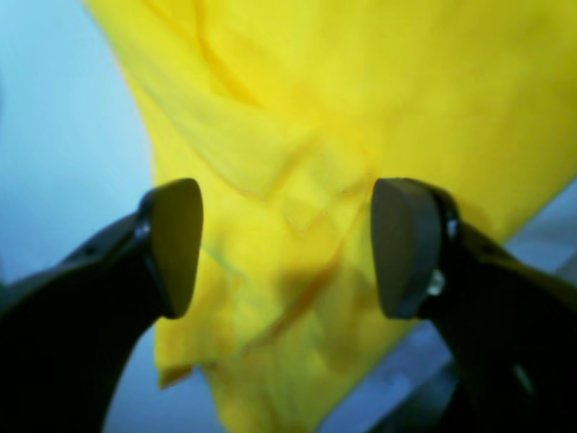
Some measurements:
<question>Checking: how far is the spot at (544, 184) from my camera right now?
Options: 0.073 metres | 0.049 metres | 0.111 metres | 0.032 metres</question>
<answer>0.111 metres</answer>
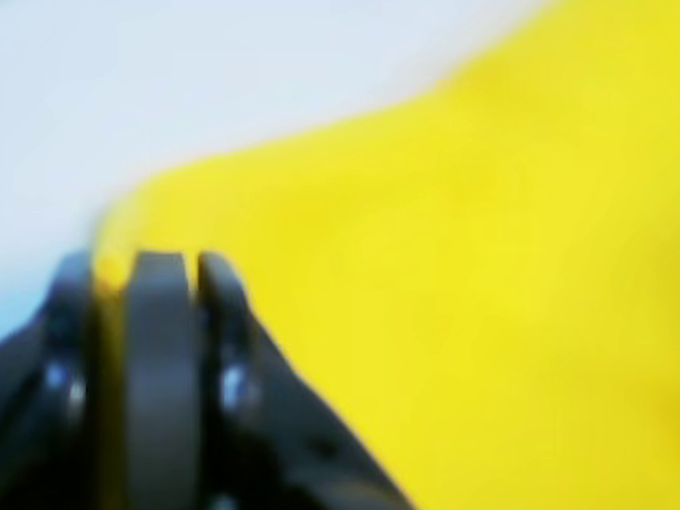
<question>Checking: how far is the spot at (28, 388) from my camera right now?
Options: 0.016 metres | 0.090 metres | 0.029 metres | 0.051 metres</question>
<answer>0.090 metres</answer>
